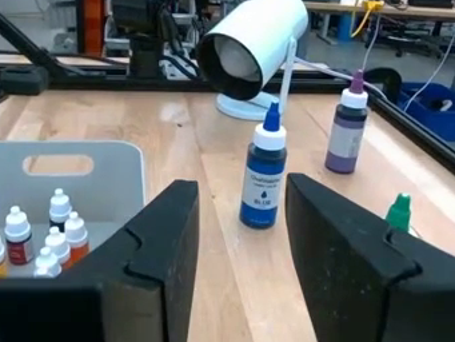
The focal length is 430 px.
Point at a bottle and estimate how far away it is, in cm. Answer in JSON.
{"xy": [268, 152], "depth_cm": 35.5}
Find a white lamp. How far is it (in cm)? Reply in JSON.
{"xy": [244, 48], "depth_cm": 51.7}
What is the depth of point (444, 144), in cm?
52.7
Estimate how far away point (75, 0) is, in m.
2.443
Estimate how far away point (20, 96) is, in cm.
61.4
